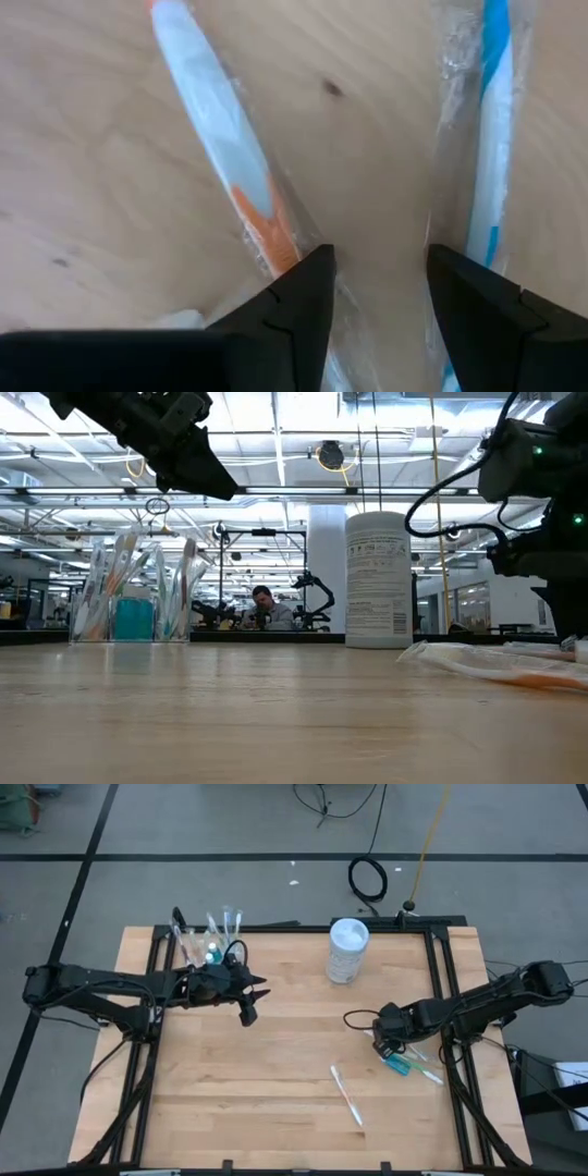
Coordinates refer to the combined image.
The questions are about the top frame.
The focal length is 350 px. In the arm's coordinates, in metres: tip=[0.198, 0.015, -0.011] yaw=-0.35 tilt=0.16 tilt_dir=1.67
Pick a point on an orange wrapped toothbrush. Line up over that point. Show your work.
Orange wrapped toothbrush: pixel (227, 175)
Where the gripper would land: (380, 255)
Gap right in the picture ≈ -0.046 m
Gap up in the picture ≈ 0.026 m
Picture right, in the arm's axes = (cos(yaw), sin(yaw)) = (cos(-0.35), sin(-0.35)) = (0.939, -0.343)
Picture up, in the arm's axes = (-sin(yaw), cos(yaw)) = (0.343, 0.939)
Move = gap right · picture right + gap up · picture up = -0.046 · (0.939, -0.343) + 0.026 · (0.343, 0.939) = (-0.034, 0.040) m
Target = tip + move = (0.198, 0.015) + (-0.034, 0.040) = (0.164, 0.055) m
Distance to move = √((-0.034)² + 0.040²) = 0.052 m
Lined up to begin with (within 0.02 m)? 0.052 ≥ 0.02, so no
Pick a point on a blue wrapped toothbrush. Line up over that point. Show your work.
Blue wrapped toothbrush: pixel (491, 153)
Where the gripper would land: (380, 255)
Gap right in the picture ≈ 0.031 m
Gap up in the picture ≈ 0.033 m
Picture right, in the arm's axes = (cos(yaw), sin(yaw)) = (cos(-0.35), sin(-0.35)) = (0.939, -0.343)
Picture up, in the arm's axes = (-sin(yaw), cos(yaw)) = (0.343, 0.939)
Move = gap right · picture right + gap up · picture up = 0.031 · (0.939, -0.343) + 0.033 · (0.343, 0.939) = (0.040, 0.020) m
Target = tip + move = (0.198, 0.015) + (0.040, 0.020) = (0.238, 0.035) m
Distance to move = √(0.040² + 0.020²) = 0.045 m
Lined up to begin with (within 0.02 m)? 0.045 ≥ 0.02, so no
